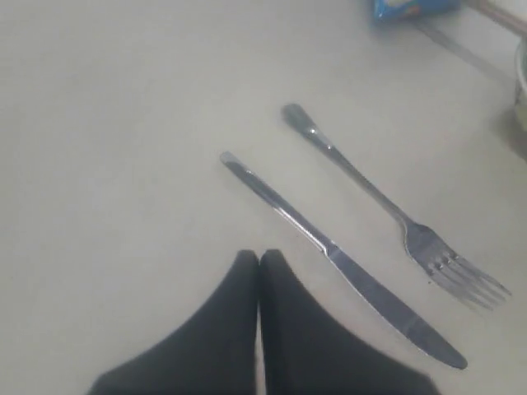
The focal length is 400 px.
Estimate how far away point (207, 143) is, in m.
0.328
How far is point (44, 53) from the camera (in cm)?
38.8
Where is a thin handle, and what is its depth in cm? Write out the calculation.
Position in the image: (297, 118)
Edge pixels: (284, 106), (399, 220)
Size in the image = √((399 − 284)² + (220 − 106)²) = 162 px
True size ≈ 13.2 cm
Depth = focal length × true size ÷ size in the image = 400 × 13.2 ÷ 162 = 32.6 cm
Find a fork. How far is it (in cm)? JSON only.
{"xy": [447, 267], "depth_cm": 27.1}
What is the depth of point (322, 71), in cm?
36.3
